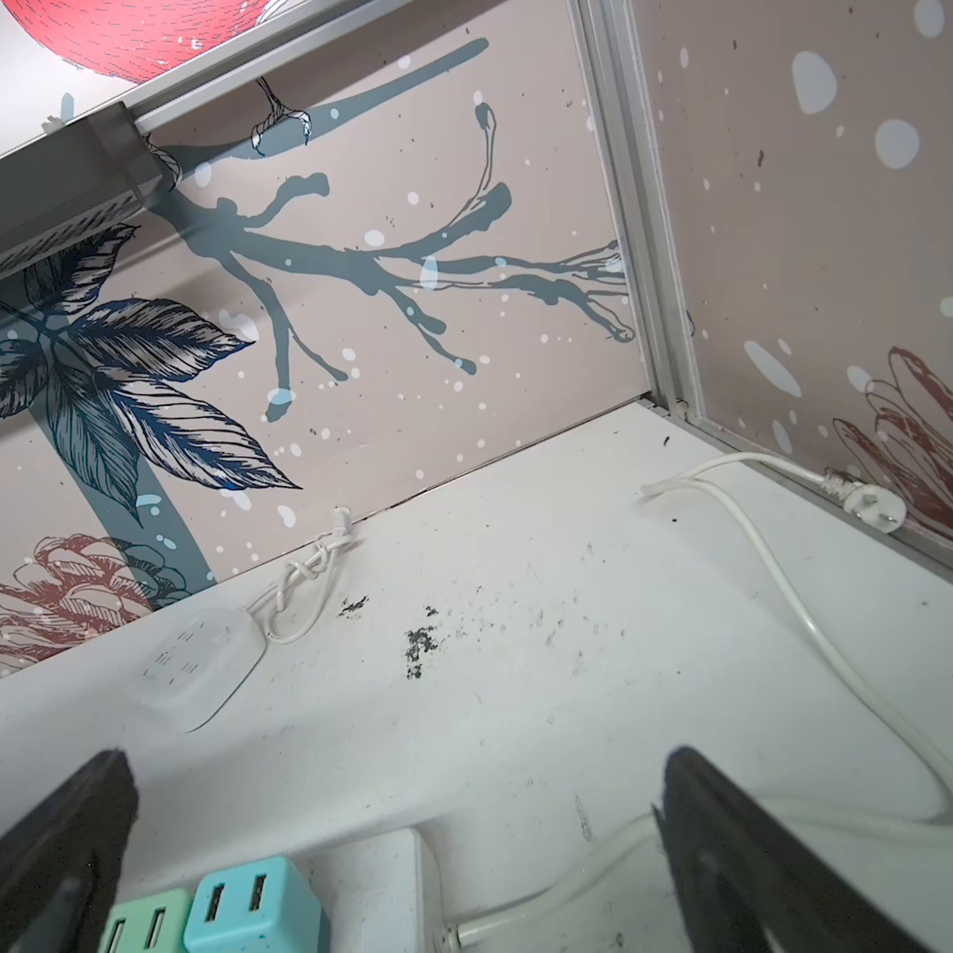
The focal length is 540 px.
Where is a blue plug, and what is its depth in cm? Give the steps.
Position in the image: (259, 911)
Opposite edges: (193, 904), (319, 904)
Size in the image = 319 - 193 = 126 px
Physical size ~ 4.8 cm
Distance = focal length * physical size / size in the image = 540 * 4.8 / 126 = 20.6 cm
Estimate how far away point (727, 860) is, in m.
0.07
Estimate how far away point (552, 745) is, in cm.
28.8
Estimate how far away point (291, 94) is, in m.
0.49
